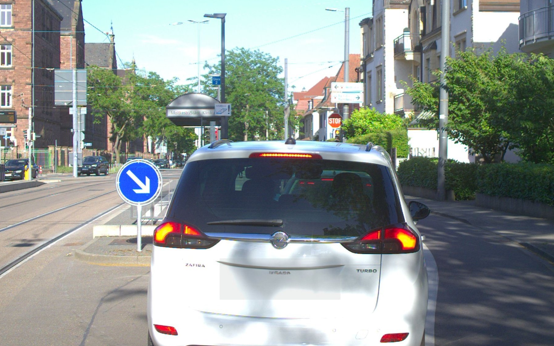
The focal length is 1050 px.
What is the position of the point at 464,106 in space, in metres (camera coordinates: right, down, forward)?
(6.21, -2.20, 34.84)

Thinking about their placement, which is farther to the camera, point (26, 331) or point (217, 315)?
point (26, 331)

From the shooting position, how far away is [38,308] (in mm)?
10464

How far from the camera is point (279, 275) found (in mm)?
6341

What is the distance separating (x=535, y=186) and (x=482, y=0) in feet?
82.3

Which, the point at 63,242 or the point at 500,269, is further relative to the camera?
the point at 63,242

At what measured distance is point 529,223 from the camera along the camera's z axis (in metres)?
24.0

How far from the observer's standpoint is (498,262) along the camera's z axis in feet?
51.9

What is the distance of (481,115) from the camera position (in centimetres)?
3462

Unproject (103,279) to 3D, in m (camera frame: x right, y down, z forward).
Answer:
(-2.14, 1.30, 12.92)

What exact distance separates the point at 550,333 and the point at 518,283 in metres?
3.78

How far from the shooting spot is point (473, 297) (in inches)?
473

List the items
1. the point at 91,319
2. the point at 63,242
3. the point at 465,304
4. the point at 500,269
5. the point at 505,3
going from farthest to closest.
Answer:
1. the point at 505,3
2. the point at 63,242
3. the point at 500,269
4. the point at 465,304
5. the point at 91,319

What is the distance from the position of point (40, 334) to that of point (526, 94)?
75.6 ft

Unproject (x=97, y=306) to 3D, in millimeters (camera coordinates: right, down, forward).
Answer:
(-1809, 1339, 10579)

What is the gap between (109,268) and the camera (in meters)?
14.4

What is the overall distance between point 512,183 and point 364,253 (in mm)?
22551

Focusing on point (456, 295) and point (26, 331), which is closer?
point (26, 331)

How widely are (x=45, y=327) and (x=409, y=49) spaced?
57453mm

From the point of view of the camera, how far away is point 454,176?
1362 inches

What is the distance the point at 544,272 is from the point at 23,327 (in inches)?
315

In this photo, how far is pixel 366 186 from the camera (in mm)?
6357

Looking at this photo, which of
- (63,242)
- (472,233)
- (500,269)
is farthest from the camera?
(472,233)
